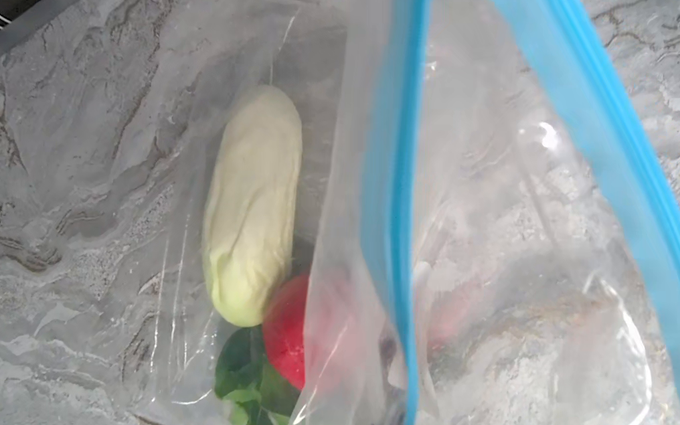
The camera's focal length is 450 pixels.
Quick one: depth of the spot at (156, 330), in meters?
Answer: 0.316m.
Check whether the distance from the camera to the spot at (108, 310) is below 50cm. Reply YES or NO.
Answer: YES.
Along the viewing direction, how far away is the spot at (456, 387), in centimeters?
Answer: 25.6cm.
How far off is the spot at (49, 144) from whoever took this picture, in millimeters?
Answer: 351mm.
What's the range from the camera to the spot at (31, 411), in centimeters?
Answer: 33.9cm.
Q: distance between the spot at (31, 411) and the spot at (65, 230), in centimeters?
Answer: 11.7cm.
